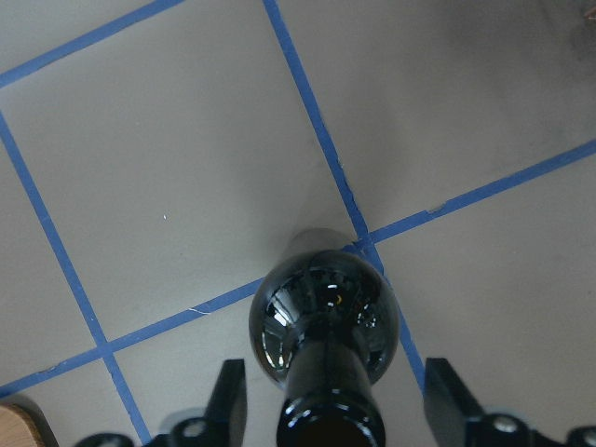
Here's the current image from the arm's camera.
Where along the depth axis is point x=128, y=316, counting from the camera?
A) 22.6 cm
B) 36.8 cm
B
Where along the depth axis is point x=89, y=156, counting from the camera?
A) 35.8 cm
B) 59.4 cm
A
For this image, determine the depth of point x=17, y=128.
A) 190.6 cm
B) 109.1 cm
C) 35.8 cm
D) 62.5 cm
C
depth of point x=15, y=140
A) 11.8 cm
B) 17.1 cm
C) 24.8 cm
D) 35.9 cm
D
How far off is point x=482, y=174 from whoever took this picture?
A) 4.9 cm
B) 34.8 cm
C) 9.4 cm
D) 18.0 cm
B
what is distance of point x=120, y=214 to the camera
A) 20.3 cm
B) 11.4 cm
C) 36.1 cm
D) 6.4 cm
C
